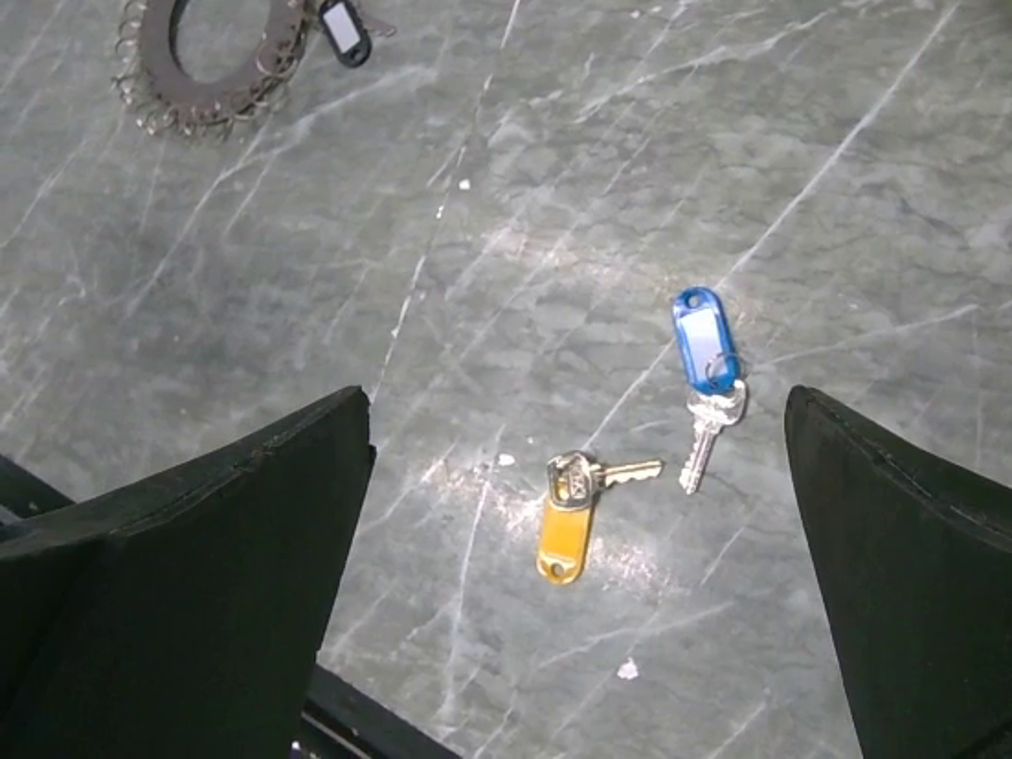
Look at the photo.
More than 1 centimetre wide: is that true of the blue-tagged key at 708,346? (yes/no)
yes
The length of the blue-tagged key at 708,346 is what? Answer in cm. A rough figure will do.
approximately 5 centimetres
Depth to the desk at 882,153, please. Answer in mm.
approximately 307 millimetres
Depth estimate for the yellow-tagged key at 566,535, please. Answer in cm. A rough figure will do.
approximately 32 centimetres
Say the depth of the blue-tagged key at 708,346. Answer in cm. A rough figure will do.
approximately 32 centimetres
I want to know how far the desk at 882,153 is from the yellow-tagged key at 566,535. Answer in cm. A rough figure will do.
approximately 22 centimetres
